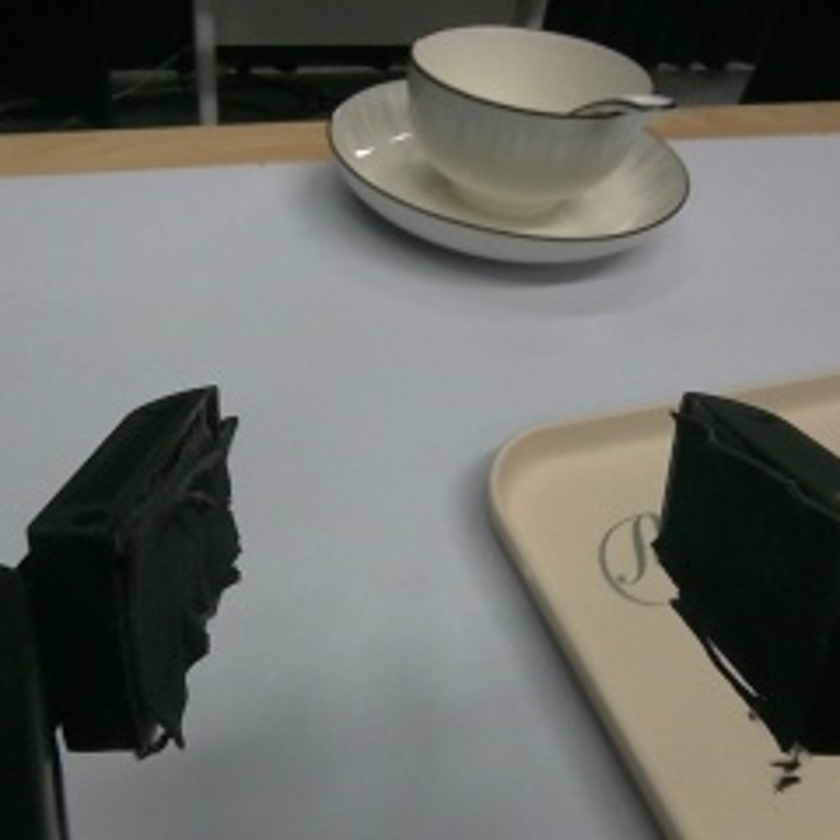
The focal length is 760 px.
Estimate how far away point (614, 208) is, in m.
0.385
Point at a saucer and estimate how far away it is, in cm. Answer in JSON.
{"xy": [621, 201], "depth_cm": 38.9}
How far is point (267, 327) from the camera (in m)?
0.306
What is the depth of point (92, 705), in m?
0.074
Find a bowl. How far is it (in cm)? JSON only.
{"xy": [505, 78], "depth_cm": 39.5}
